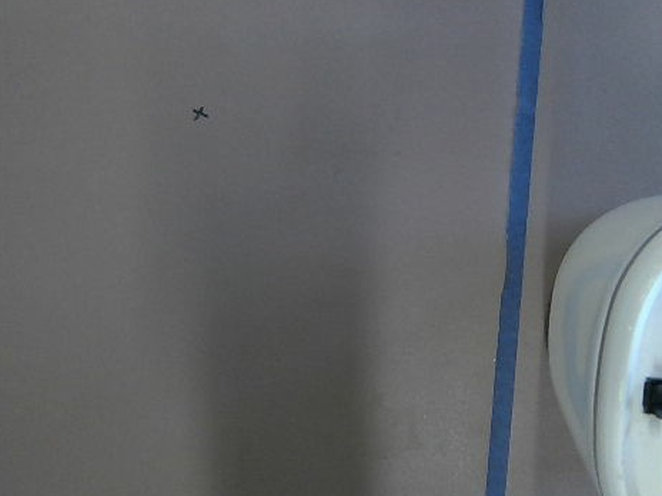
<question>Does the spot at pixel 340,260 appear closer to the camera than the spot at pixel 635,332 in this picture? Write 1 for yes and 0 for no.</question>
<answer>0</answer>
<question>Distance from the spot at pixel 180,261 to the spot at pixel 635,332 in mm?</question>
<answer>238 mm</answer>
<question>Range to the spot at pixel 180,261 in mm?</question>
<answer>359 mm</answer>
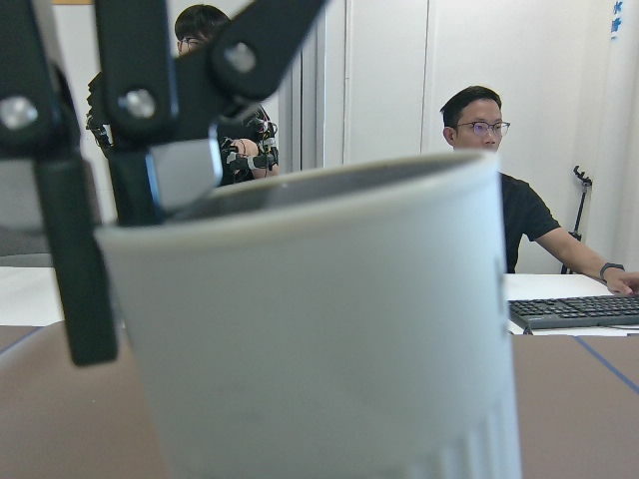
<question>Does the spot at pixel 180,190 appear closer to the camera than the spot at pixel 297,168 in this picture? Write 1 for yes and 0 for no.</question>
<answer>1</answer>
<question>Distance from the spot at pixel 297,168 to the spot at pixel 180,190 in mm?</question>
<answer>519 mm</answer>
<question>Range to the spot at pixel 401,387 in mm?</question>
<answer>93 mm</answer>
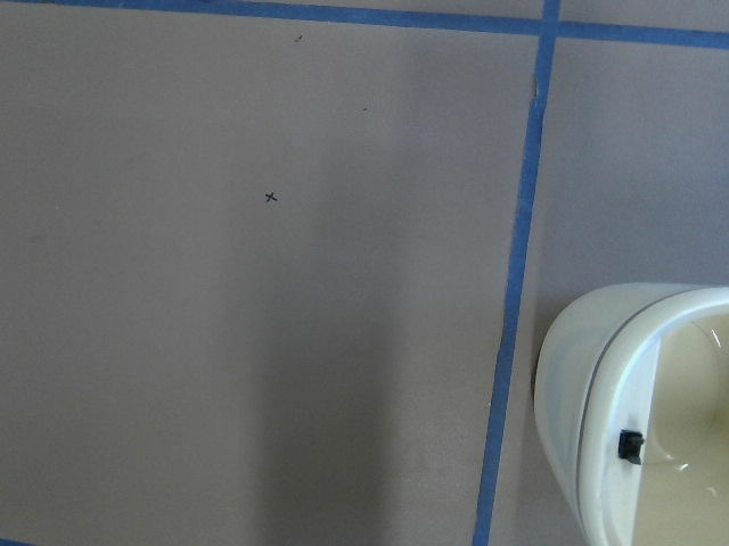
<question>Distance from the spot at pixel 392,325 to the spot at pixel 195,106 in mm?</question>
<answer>202 mm</answer>
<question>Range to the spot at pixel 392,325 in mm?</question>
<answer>351 mm</answer>
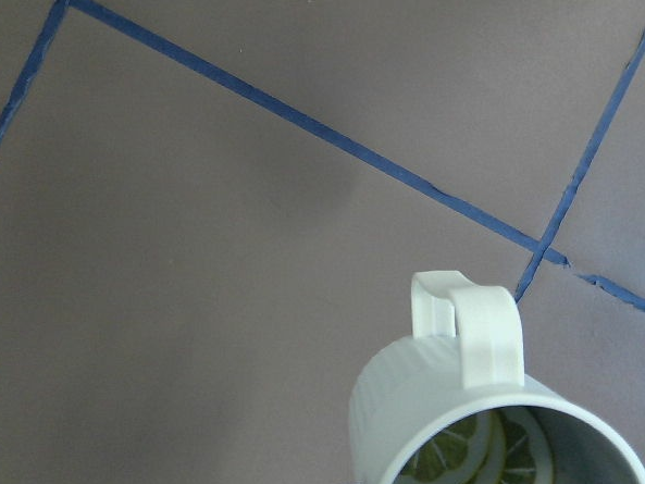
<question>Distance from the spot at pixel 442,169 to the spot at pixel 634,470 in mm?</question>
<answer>273 mm</answer>
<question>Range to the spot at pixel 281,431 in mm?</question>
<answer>397 mm</answer>
